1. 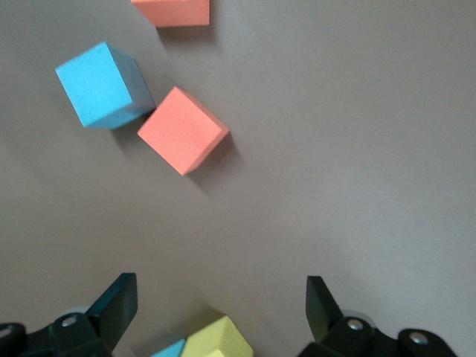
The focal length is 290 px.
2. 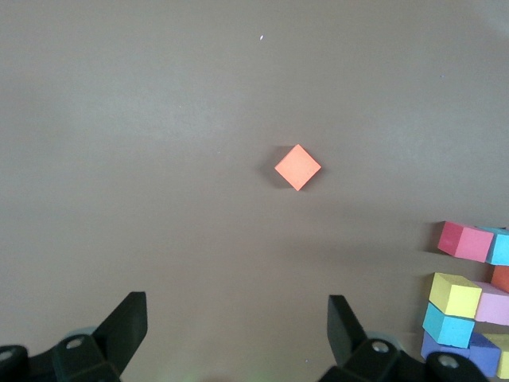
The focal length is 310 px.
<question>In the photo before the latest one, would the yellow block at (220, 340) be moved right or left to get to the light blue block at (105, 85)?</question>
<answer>Left.</answer>
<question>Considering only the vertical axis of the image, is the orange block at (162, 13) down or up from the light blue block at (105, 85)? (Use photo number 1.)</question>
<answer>Up.</answer>
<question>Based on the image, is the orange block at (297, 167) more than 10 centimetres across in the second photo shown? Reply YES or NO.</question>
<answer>NO.</answer>
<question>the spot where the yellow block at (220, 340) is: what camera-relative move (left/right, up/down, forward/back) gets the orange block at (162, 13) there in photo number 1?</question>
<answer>5.5 centimetres right, 34.6 centimetres down and 3.8 centimetres forward.</answer>
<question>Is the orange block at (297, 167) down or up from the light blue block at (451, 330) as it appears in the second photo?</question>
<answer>Up.</answer>
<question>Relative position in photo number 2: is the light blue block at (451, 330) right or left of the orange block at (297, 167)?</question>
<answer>Right.</answer>
